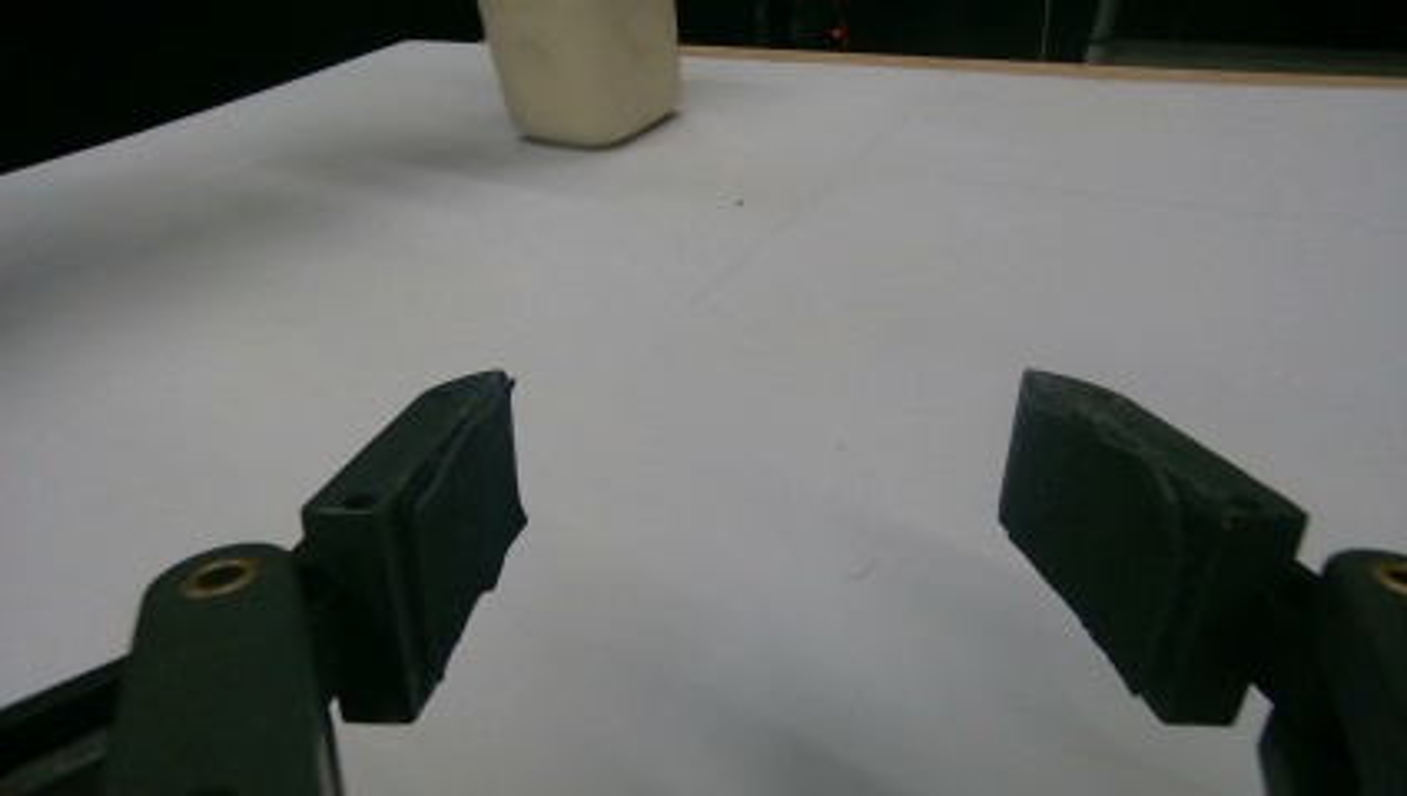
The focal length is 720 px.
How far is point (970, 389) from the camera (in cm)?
20.3
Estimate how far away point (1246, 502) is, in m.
0.066
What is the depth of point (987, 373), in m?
0.208
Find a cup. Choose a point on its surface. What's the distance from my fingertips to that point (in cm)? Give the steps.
Where the fingertips would meet: pixel (759, 439), depth ~ 11.2 cm
Cup: pixel (582, 67), depth ~ 35.0 cm
Forward = object depth - fingertip depth = 35.0 - 11.2 = 23.8 cm
Right of the fingertips ~ -6.7 cm
Down from the fingertips ~ -16.7 cm
Total distance = sqrt(forward**2 + right**2 + down**2) = sqrt(23.8**2 + (-6.7)**2 + (-16.7)**2) = 29.8 cm
